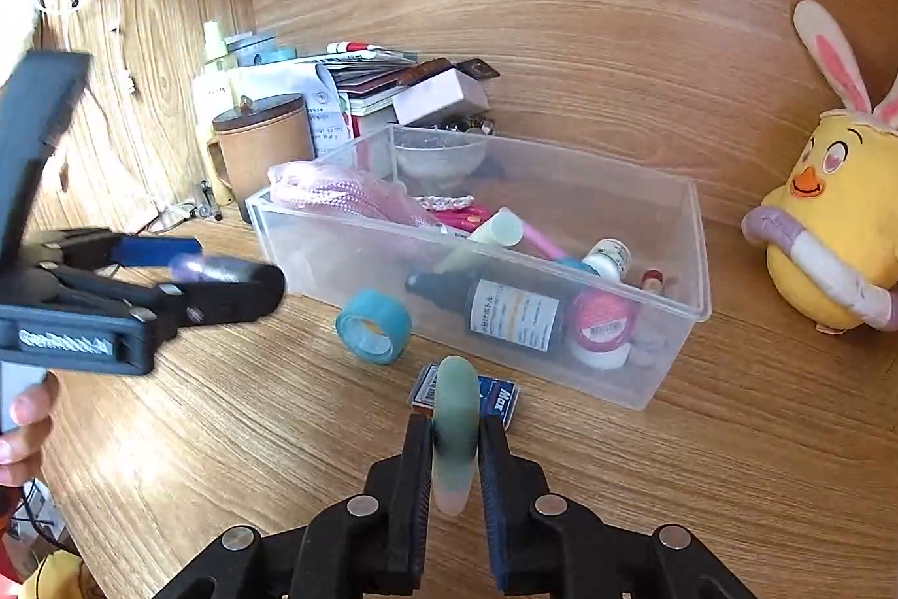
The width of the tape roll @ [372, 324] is 38mm.
